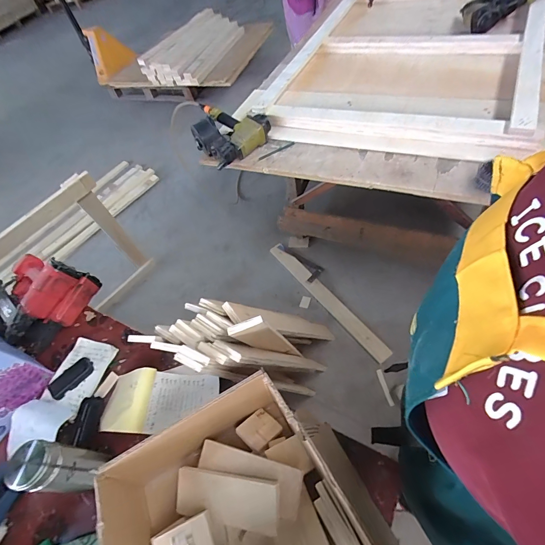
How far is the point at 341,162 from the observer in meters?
1.08

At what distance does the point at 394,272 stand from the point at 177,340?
3.893 ft

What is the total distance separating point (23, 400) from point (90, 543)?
0.38 m

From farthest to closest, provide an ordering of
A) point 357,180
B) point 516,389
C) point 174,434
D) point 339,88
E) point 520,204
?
point 339,88
point 357,180
point 174,434
point 520,204
point 516,389

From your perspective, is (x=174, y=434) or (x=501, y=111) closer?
(x=174, y=434)

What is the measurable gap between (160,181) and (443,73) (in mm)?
1934

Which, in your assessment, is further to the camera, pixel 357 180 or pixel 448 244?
pixel 448 244

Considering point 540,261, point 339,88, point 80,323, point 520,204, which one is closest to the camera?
point 540,261

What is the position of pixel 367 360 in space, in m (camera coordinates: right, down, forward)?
(0.410, 0.381, 1.355)

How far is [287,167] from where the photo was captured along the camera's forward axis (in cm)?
112.4

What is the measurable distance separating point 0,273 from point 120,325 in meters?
1.74

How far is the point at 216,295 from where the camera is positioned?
1624 mm

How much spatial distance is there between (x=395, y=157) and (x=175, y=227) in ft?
5.13

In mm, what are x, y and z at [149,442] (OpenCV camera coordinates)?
(-198, 275, 507)

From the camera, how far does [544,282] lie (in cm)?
19.2

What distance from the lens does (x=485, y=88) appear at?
3.799 ft

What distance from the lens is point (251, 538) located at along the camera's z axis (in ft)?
1.63

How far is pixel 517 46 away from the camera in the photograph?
1.19 metres

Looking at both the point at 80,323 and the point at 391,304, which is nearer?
the point at 80,323

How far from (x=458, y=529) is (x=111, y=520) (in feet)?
1.58

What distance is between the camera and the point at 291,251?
5.741 ft

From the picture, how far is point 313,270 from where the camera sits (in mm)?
1655

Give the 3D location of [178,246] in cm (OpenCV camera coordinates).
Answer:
(-65.1, -18.2, 217.1)
